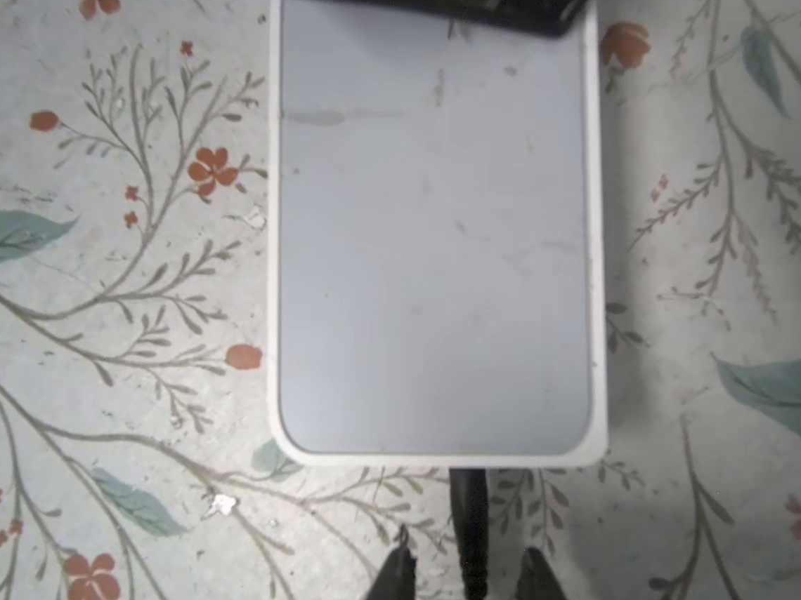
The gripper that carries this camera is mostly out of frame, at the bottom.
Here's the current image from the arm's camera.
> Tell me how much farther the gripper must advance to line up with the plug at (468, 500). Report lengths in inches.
0.6 in
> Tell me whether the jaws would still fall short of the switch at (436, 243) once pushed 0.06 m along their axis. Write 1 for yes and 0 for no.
0
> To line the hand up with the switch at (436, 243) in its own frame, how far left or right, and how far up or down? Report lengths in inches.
left 0.2 in / up 2.1 in
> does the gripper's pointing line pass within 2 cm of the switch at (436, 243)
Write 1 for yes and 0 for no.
0
